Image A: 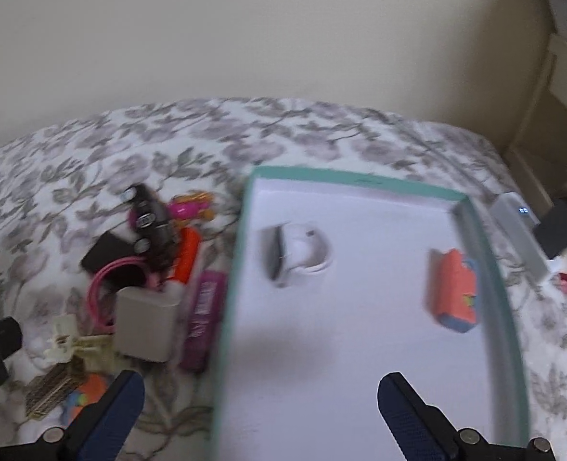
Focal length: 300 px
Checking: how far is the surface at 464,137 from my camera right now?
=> 17.0 in
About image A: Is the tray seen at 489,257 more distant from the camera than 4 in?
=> yes
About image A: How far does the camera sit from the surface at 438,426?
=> 2.5 in
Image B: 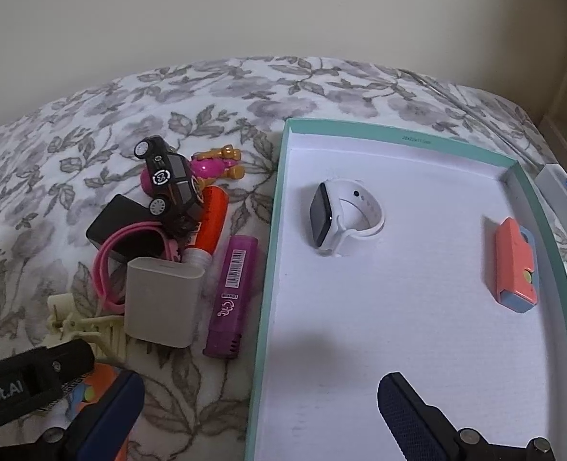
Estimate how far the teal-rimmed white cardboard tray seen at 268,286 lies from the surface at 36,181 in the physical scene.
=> 13.4 in
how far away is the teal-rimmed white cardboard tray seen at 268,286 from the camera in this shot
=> 6.0 in
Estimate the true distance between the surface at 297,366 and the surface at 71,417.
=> 6.2 in
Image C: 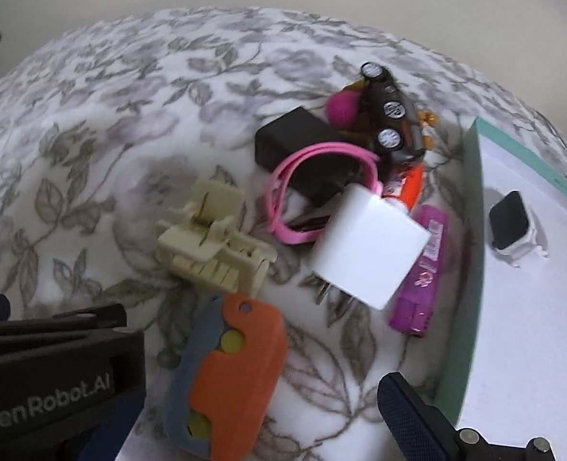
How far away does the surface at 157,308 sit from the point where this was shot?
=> 5.4 in
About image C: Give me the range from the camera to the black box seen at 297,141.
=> 6.3 in
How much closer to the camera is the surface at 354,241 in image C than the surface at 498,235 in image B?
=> 2.8 in
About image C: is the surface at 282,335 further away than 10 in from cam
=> no
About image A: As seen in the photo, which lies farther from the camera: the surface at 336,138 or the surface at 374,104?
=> the surface at 374,104
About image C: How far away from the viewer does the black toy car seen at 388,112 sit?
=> 5.5 in
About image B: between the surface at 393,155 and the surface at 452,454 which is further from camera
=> the surface at 393,155
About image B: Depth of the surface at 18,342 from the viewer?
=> 6.2 in
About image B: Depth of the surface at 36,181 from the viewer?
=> 10.9 in
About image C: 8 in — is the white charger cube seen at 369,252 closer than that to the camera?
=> yes
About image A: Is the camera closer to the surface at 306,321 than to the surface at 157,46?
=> yes
